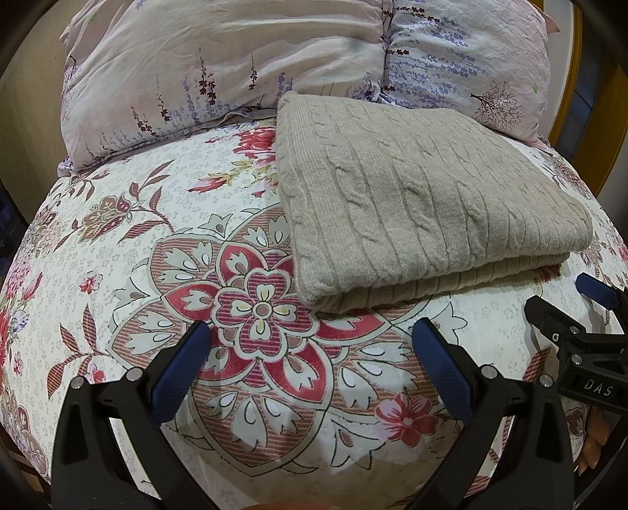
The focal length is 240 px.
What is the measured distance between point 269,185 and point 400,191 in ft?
0.364

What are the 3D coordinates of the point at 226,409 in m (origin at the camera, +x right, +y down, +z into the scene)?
(-0.038, 0.069, 0.087)

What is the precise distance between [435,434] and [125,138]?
42.4 centimetres

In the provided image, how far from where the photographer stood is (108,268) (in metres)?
0.132

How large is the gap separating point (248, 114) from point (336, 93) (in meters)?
0.116

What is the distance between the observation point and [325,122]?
14.1 centimetres

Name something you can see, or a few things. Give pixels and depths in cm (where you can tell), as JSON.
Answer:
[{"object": "floral bedsheet", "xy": [157, 243], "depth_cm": 14.7}, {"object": "beige cable-knit sweater", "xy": [412, 204]}]

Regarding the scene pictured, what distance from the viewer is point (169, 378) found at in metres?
0.066

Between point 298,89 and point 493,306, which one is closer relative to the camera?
point 493,306

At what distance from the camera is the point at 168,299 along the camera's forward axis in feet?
0.394

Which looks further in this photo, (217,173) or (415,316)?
(217,173)

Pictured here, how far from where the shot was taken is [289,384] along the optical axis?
0.095m

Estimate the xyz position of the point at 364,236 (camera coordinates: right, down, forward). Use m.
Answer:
(0.022, -0.008, 0.100)

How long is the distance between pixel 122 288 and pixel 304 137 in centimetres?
15.5

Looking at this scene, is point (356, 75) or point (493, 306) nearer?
point (493, 306)

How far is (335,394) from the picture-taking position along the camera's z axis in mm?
92

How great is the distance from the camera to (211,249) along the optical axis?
143 mm

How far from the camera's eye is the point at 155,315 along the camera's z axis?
114 millimetres
